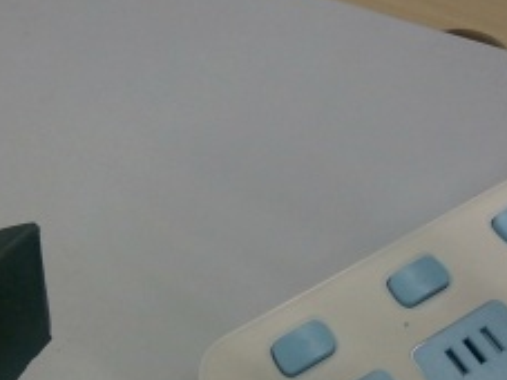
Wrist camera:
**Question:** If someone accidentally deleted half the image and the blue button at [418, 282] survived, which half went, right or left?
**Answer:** Left

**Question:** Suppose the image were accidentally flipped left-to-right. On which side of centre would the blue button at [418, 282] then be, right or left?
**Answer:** Left

